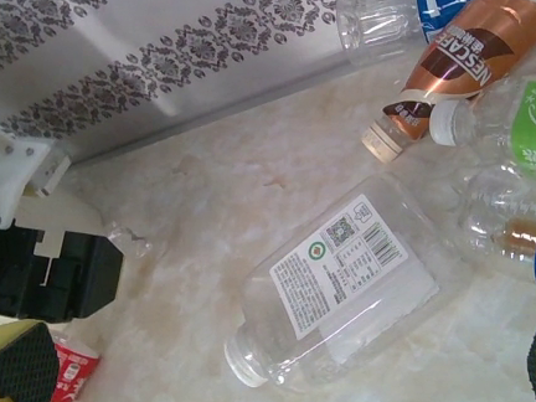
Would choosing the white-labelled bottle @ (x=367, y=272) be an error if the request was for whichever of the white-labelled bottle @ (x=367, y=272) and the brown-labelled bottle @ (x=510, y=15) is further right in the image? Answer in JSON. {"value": "yes"}
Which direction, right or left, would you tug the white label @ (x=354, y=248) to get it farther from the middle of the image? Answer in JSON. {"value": "right"}
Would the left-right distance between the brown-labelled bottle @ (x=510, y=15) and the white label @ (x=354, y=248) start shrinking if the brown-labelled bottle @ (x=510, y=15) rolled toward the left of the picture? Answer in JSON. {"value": "yes"}
